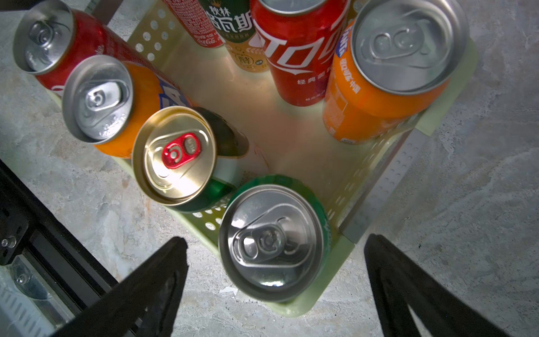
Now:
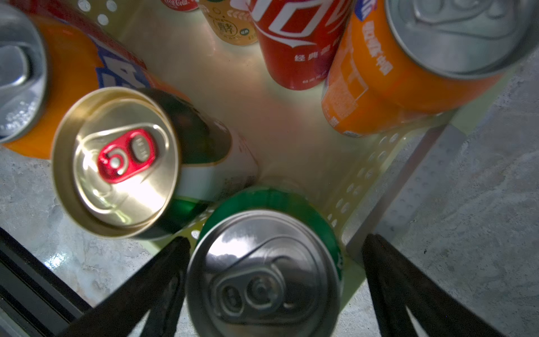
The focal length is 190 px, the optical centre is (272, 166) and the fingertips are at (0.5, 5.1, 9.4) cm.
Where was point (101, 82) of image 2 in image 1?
[161, 103]
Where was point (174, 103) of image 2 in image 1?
[211, 116]
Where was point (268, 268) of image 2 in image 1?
[274, 225]
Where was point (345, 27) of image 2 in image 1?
[333, 60]
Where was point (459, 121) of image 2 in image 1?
[422, 126]
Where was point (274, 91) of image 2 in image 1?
[284, 108]
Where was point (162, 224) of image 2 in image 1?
[200, 201]
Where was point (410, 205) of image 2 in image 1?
[386, 191]
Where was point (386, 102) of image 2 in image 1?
[362, 112]
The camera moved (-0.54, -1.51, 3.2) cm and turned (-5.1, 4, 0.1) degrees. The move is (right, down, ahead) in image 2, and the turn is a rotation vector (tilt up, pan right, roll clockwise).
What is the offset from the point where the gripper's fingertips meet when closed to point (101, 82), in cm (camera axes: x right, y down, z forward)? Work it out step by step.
In image 1: (161, 103)
Lens distortion: small
With the camera's turn undone = (161, 103) rotated by (5.1, -4, -0.1) degrees = (138, 80)
Parallax in x = 138 - 101 = 37 px
Pixels from centre = 138 - 272 = -134 px
Depth = (focal length * move right - pixels from centre * move ahead) / parallax = (190 * (-0.54) - (-134) * 3.2) / 37 = (-102.6 - (-428.8)) / 37 = 326.2 / 37 = 8.8 cm
Right of the camera ~ -8.0 cm
Down from the camera ~ -3.6 cm
Offset = (right, down, depth) - fingertips = (-8.0, -3.6, 8.8) - (0.5, 5.1, 9.4) = (-8.5, -8.7, -0.6) cm
Between the fingers? no
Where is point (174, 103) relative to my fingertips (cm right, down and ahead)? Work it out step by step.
In image 1: (211, 116)
Lens distortion: small
With the camera's turn undone = (211, 116) rotated by (5.1, -4, -0.1) degrees = (194, 96)
Parallax in x = 194 - 174 = 20 px
Pixels from centre = 194 - 272 = -78 px
Depth = (focal length * move right - pixels from centre * move ahead) / parallax = (190 * (-0.54) - (-78) * 3.2) / 20 = (-102.6 - (-249.6)) / 20 = 147 / 20 = 7.3 cm
Right of the camera = (x - centre x) * depth / focal length = (174 - 272) * 7.3 / 190 = -3.8 cm
Down from the camera = (y - centre y) * depth / focal length = (103 - 166) * 7.3 / 190 = -2.4 cm
Offset = (right, down, depth) - fingertips = (-3.8, -2.4, 7.3) - (0.5, 5.1, 9.4) = (-4.3, -7.5, -2.1) cm
Between the fingers? no
